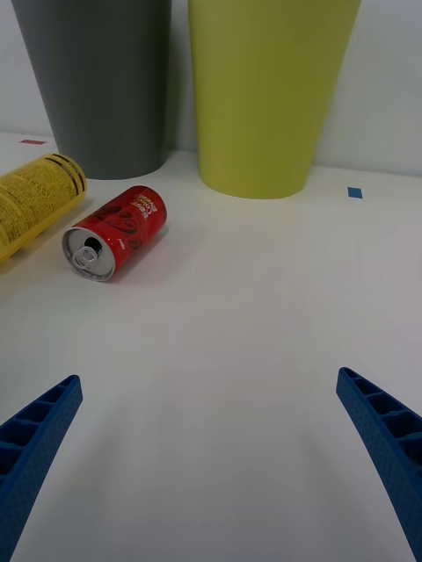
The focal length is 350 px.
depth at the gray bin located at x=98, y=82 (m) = 0.41
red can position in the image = x=115, y=230
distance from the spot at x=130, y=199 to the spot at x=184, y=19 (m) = 0.34
